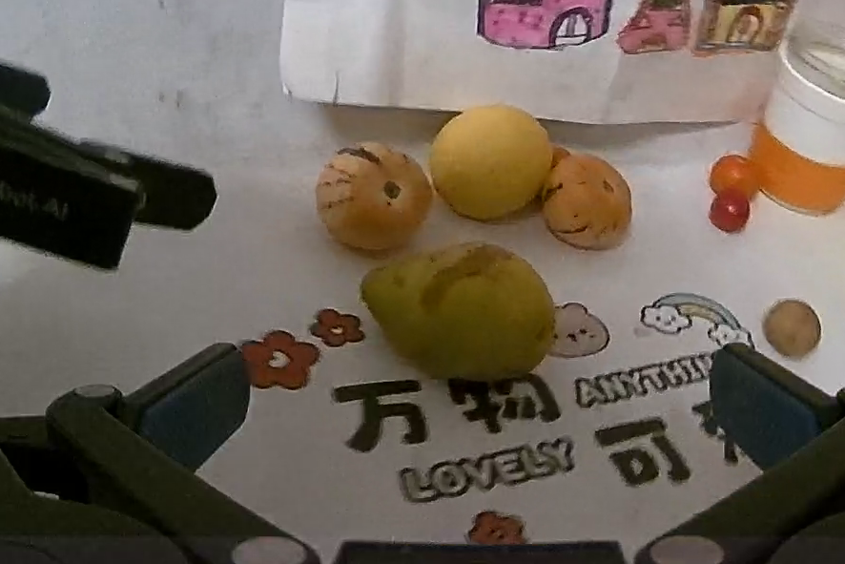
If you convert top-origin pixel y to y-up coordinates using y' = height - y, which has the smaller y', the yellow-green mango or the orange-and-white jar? the yellow-green mango
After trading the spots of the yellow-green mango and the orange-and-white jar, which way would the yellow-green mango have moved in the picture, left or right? right
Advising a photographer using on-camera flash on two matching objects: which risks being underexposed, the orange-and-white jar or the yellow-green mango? the orange-and-white jar
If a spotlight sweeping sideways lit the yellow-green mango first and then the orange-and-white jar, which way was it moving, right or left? right
